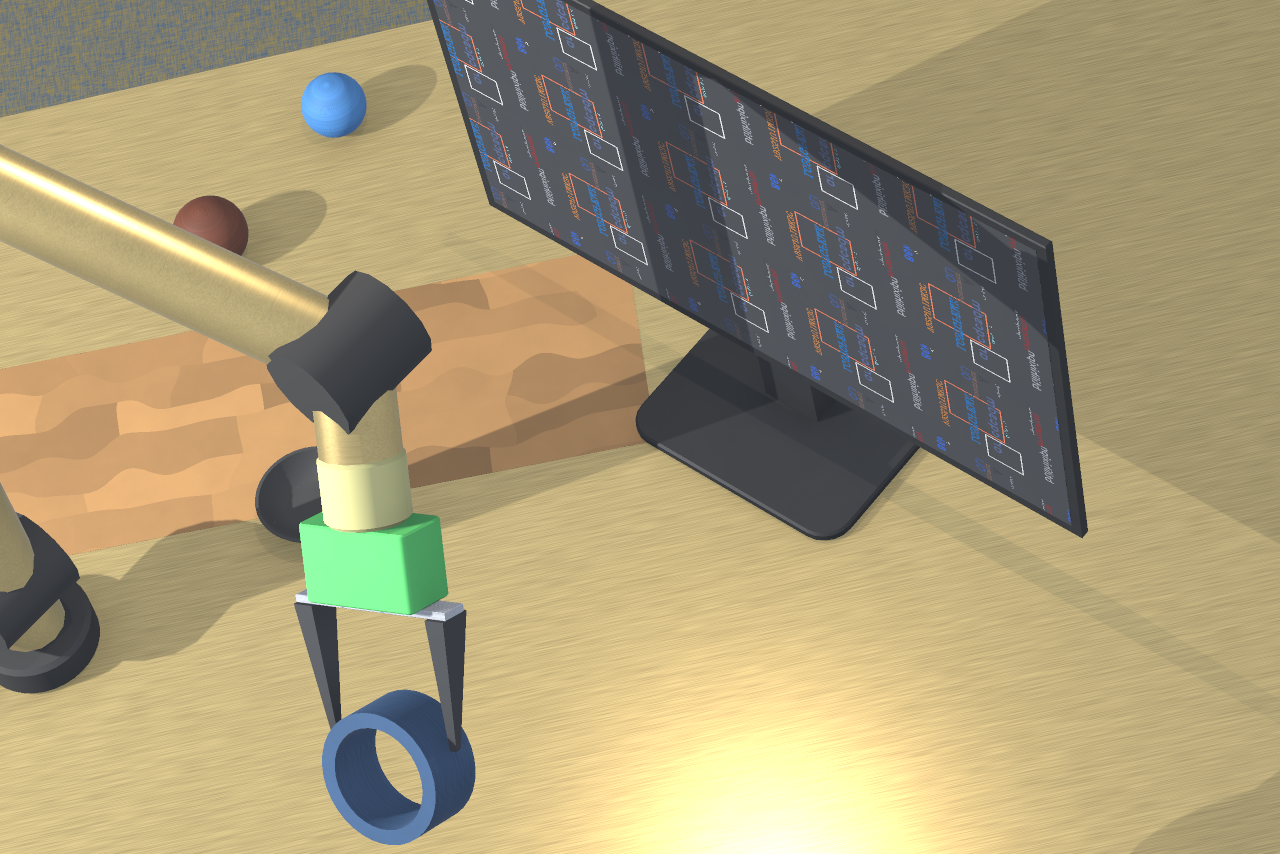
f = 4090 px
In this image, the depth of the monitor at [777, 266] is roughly 3.19 metres.
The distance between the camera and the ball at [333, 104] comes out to 3.61 metres.
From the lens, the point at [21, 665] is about 3.34 metres away.
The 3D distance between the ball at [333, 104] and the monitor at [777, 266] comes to 0.58 metres.
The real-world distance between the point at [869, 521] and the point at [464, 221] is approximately 0.49 metres.
